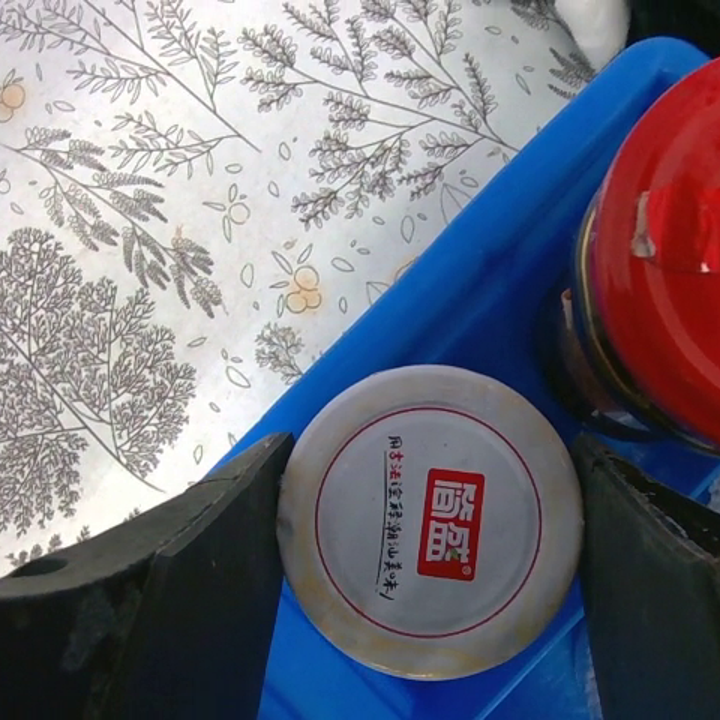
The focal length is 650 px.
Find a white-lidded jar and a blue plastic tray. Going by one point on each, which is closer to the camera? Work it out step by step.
White-lidded jar: pixel (429, 506), depth ~ 12.6 cm
Blue plastic tray: pixel (452, 318), depth ~ 16.5 cm
Comparison: 12.6 < 16.5
Answer: white-lidded jar
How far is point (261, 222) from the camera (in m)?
0.246
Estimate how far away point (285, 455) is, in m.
0.136
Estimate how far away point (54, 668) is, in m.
0.056
